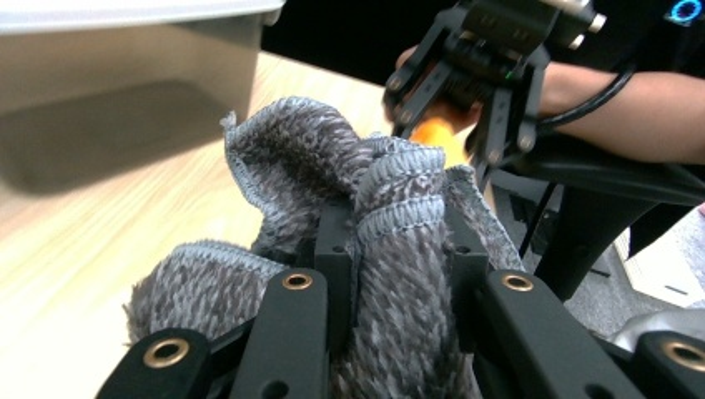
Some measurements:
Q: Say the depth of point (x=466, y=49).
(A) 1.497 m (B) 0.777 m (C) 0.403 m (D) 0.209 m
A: D
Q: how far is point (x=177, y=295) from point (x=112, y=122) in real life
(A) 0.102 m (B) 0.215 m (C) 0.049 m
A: B
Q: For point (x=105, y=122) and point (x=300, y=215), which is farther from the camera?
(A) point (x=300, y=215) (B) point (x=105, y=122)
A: B
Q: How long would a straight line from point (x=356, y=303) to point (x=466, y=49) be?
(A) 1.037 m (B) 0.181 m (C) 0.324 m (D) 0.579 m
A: B
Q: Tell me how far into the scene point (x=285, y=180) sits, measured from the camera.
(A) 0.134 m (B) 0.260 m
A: A
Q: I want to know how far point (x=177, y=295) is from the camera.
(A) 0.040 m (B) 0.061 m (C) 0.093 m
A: C
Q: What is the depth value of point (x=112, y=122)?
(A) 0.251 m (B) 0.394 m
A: A
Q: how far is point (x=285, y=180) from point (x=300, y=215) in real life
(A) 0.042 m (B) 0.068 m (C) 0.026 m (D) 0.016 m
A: D
